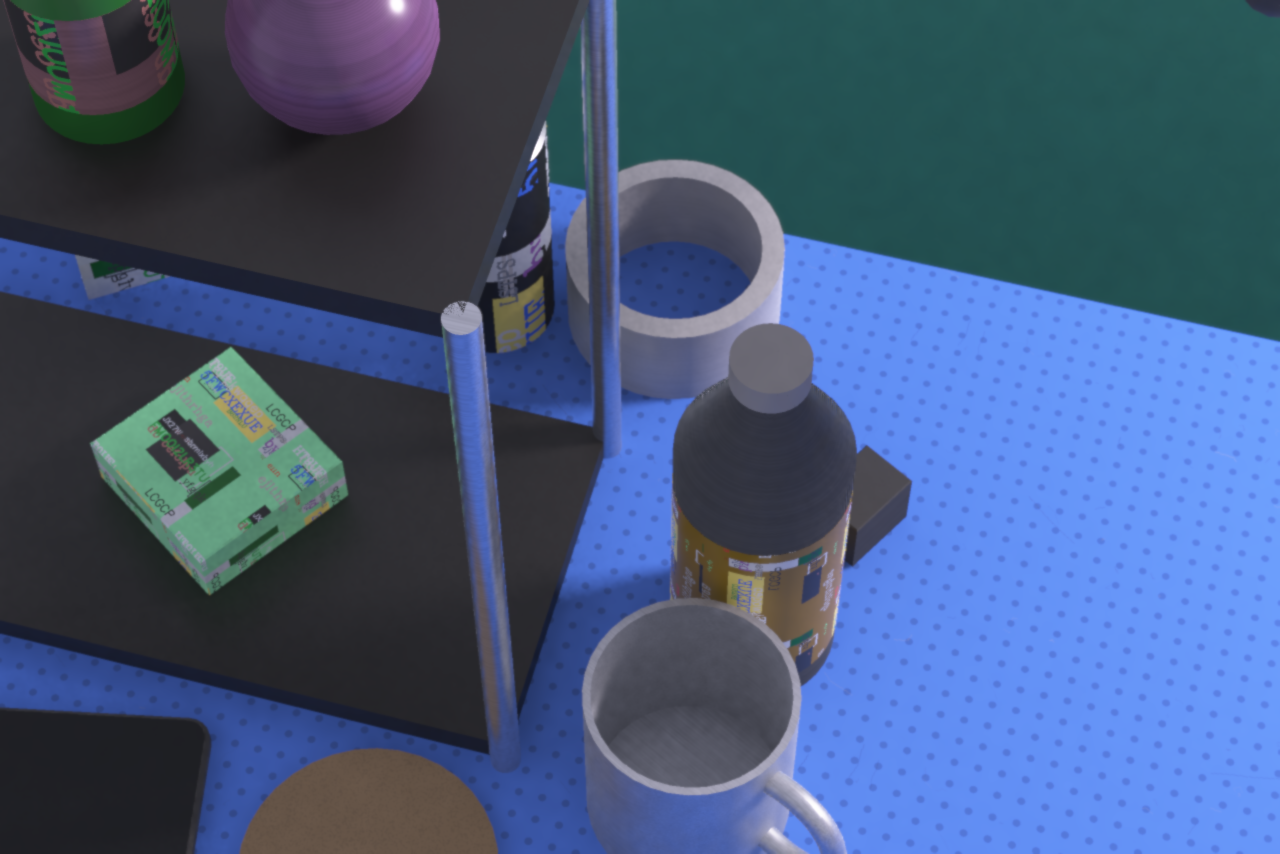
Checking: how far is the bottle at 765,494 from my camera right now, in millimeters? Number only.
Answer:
980
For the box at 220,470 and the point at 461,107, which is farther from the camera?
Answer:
box at 220,470
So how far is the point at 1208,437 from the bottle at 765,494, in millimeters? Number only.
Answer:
280
